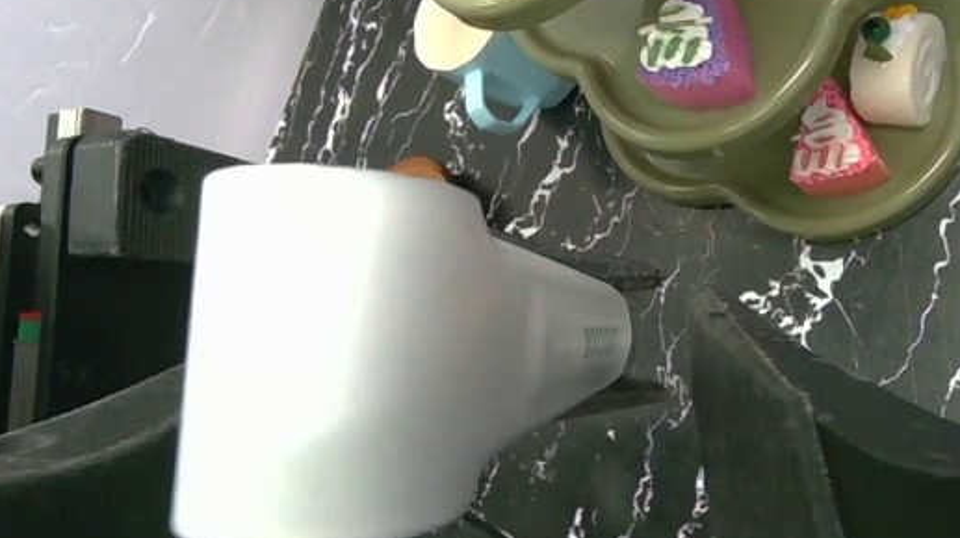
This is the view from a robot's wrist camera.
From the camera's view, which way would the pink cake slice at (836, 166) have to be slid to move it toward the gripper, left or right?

left

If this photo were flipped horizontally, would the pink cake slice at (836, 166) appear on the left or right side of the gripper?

left

